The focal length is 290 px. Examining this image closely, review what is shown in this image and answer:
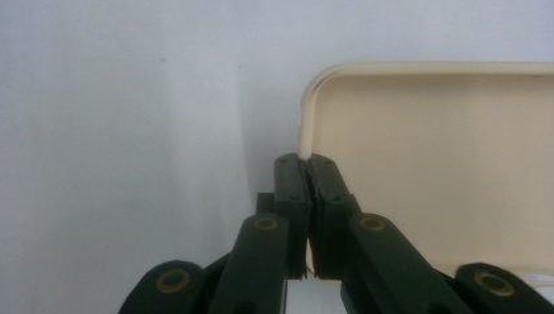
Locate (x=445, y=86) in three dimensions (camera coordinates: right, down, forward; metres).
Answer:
(0.053, -0.022, 0.090)

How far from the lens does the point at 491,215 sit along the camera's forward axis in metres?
0.101

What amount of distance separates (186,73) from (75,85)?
5.0 cm

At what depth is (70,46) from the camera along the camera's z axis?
132 mm

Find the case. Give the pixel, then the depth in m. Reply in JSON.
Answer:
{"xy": [445, 170], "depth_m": 0.097}

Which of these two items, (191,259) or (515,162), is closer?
(515,162)

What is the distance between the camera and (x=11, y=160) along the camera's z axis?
0.123m

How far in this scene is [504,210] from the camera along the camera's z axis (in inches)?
3.97

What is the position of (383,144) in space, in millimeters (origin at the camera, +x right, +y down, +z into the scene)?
(35, -4, 94)

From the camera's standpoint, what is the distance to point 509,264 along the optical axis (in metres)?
0.107

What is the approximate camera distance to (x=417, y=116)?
0.092 m

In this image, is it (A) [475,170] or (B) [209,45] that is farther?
(B) [209,45]

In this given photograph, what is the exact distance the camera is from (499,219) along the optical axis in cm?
10.2

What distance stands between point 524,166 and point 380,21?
0.361 feet

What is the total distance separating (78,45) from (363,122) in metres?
0.134

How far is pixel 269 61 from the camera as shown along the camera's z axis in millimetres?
151

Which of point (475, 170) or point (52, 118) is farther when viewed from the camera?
point (52, 118)
